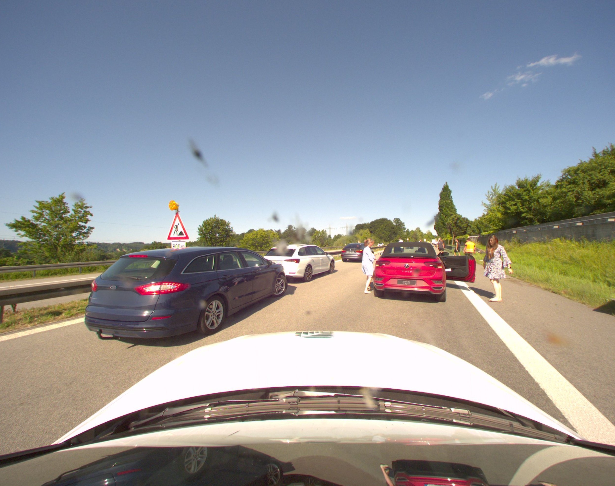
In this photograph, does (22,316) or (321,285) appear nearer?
(22,316)

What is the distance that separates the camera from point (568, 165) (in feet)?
51.0

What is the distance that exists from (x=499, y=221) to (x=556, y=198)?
53.9ft

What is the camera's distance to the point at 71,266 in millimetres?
15347

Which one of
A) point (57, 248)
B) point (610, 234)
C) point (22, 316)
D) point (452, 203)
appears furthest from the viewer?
point (452, 203)

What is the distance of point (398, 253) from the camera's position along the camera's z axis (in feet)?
19.9

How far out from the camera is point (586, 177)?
46.9 feet

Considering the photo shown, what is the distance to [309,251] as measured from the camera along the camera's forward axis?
9.90 meters

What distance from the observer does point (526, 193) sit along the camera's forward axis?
2217 centimetres

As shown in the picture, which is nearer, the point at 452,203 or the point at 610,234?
the point at 610,234

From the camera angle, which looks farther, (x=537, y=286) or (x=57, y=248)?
(x=57, y=248)

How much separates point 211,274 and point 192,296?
0.55 meters

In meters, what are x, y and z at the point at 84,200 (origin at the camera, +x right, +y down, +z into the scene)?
(-19.23, -3.64, 20.81)

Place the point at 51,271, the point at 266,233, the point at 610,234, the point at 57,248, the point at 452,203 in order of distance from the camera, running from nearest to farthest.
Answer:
the point at 610,234 → the point at 51,271 → the point at 57,248 → the point at 266,233 → the point at 452,203

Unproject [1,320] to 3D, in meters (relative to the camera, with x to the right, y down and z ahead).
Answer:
(-6.00, 1.50, 4.78)

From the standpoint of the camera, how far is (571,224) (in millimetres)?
14651

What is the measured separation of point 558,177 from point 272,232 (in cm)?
4063

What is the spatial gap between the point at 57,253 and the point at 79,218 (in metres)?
3.16

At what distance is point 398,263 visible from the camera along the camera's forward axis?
19.4 ft

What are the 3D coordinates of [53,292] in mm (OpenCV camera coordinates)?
(-5281, 1023, 5036)

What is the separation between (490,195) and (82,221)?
49.2 meters

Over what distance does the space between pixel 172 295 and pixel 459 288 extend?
309 inches

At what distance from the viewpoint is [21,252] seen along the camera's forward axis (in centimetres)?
1890
